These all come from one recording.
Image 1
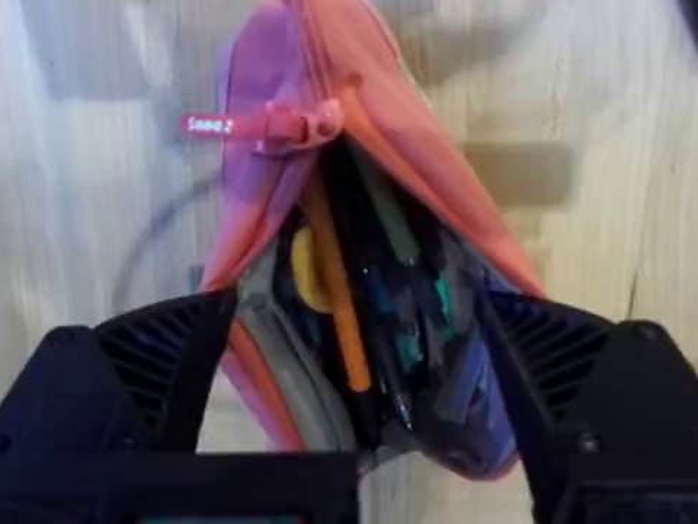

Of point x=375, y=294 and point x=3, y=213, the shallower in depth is point x=375, y=294.
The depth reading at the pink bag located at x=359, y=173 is 9 inches.
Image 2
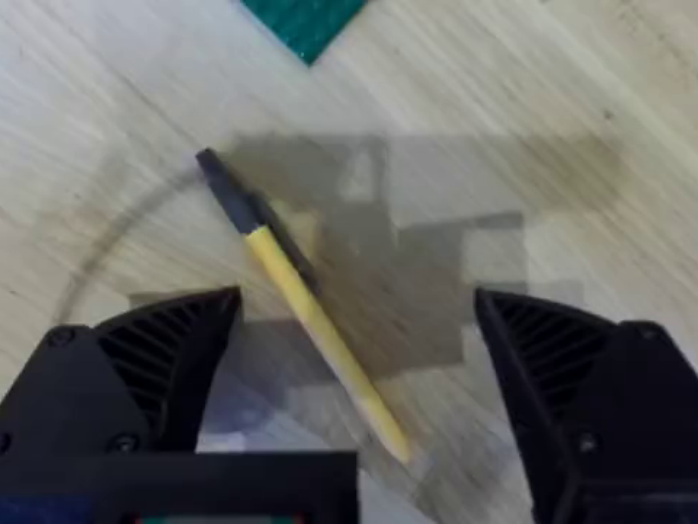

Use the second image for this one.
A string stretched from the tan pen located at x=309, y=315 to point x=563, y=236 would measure 4 inches.
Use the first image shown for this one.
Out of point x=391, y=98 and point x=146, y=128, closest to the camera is point x=391, y=98.
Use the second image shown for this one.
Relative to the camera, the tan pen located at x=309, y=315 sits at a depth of 8 inches.
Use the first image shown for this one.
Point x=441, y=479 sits 12 inches from the camera.
